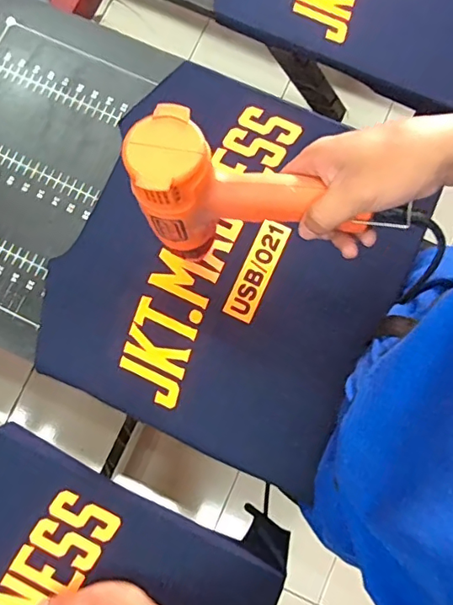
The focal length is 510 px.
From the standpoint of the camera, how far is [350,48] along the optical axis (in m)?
0.627

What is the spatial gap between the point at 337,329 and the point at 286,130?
0.792ft

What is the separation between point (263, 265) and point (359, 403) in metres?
0.203

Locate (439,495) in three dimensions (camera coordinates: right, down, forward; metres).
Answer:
(0.125, 0.113, 0.327)

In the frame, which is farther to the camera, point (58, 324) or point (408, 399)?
point (58, 324)

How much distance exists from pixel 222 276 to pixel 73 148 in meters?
0.234

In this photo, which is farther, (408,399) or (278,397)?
(278,397)

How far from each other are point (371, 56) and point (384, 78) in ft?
0.106

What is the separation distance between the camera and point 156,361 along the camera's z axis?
569 mm

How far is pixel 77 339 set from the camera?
0.564 metres

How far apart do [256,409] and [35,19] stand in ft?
1.788

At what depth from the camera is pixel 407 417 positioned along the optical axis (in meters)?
0.393

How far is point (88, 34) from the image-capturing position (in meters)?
0.610

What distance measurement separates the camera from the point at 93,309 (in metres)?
0.571

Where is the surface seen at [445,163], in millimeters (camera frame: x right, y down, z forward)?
(140, -92, 336)

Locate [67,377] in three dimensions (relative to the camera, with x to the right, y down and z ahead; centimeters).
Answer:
(-17.8, 8.0, 56.6)

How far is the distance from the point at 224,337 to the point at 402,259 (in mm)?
215

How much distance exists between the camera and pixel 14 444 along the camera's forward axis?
0.532 m

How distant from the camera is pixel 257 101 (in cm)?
61.2

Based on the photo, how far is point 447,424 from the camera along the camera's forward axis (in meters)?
0.358
